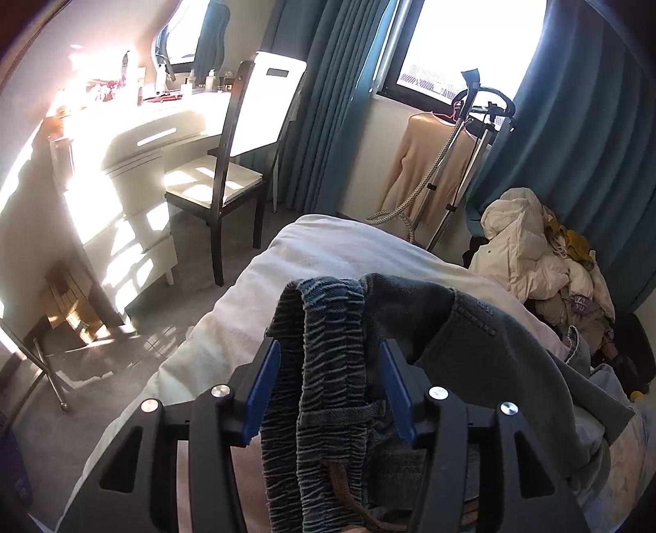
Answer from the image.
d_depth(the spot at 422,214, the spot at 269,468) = 1.033 metres
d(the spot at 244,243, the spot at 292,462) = 1.245 metres
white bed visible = Y
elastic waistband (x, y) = 324,368
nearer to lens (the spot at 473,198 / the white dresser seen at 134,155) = the white dresser seen at 134,155
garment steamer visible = Y
